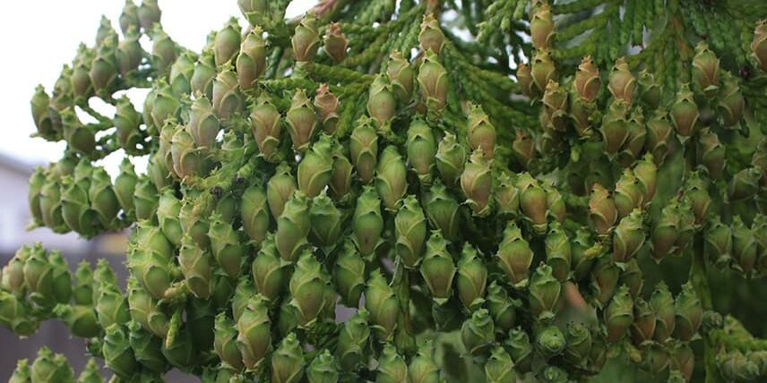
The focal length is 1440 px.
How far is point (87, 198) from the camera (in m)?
0.30
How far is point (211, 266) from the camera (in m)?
0.25
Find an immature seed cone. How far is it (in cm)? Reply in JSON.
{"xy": [311, 291], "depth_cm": 24.3}
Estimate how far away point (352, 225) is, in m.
0.26
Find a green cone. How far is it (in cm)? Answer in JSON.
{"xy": [438, 268], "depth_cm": 25.1}
